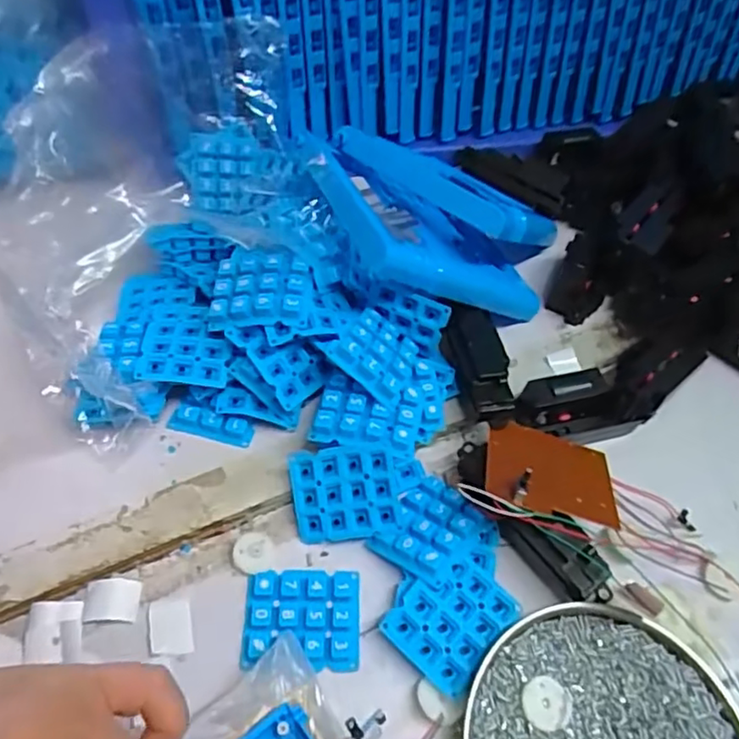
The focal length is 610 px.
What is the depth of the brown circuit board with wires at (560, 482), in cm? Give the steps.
Endpoints: (486, 456), (614, 496)
Real size ≈ 7.5 cm
Size in the image = √((614 − 486)² + (496 − 456)²) = 134 px
Depth = focal length × real size / size in the image = 610 × 7.5 / 134 = 34.1 cm
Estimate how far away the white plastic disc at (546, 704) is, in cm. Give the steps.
Endpoints: (546, 675), (546, 732)
Real size ≈ 2.8 cm
Size in the image = 732 − 675 = 57 px
Depth = focal length × real size / size in the image = 610 × 2.8 / 57 = 30.0 cm
